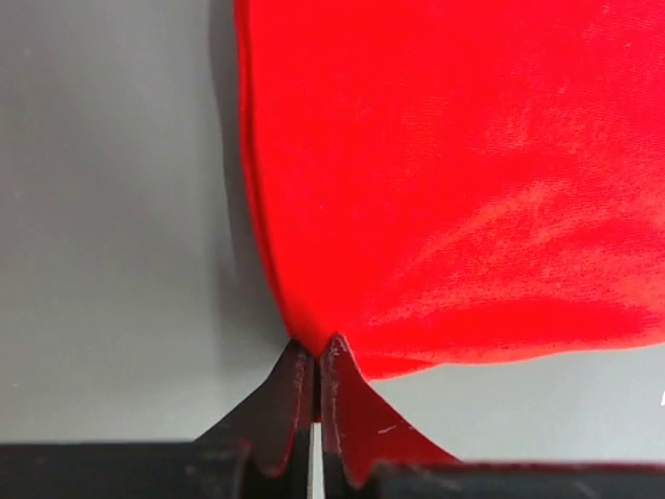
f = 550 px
Operator: Which has the lower depth value, pixel column 609, row 386 or pixel column 118, row 412? Reply in plain English.
Robot: pixel column 118, row 412
Operator: depth from camera for pixel column 156, row 371
Give it in m. Reply in plain English.
Robot: 0.140 meters.
Operator: Depth estimate for pixel column 565, row 175, please. Give it in m. Reply in plain English.
Robot: That's 0.149 meters.
